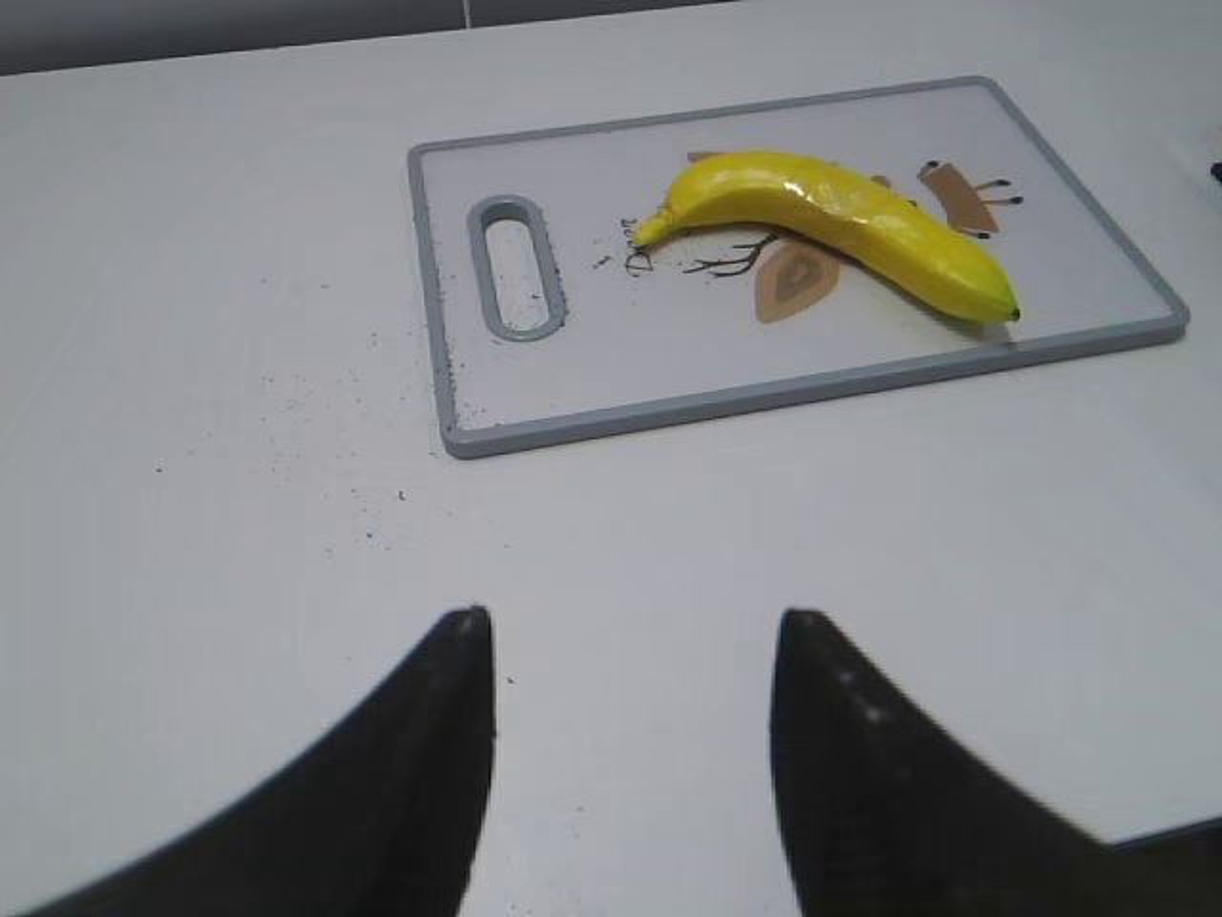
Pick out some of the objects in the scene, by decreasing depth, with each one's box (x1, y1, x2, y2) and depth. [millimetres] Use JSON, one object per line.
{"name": "yellow banana", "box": [634, 151, 1020, 321], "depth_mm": 462}
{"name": "gray cutting board", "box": [409, 78, 1188, 457], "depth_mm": 455}

